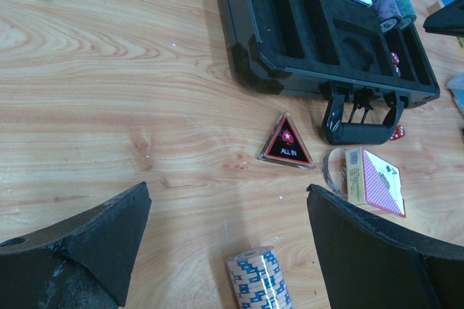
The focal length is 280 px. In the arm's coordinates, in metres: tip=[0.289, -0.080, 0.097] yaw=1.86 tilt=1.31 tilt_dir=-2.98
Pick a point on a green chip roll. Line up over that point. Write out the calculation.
Green chip roll: at (405, 22)
Going straight down, the gripper lands at: (179, 216)
Offset right in the image ≈ 0.311 m
Offset up in the image ≈ 0.311 m
Image right, in the arm's axes = (cos(yaw), sin(yaw)) = (cos(1.86), sin(1.86)) = (-0.285, 0.958)
Image up, in the arm's axes = (-sin(yaw), cos(yaw)) = (-0.958, -0.285)
Move = offset right * image right + offset up * image up = 0.311 * (-0.285, 0.958) + 0.311 * (-0.958, -0.285) = (-0.387, 0.209) m
New position = tip + move = (0.289, -0.080) + (-0.387, 0.209) = (-0.098, 0.129) m
Distance to move = sqrt((-0.387)^2 + 0.209^2) = 0.440 m
Lined up already (within 0.02 m)? 0.440 >= 0.02, so no
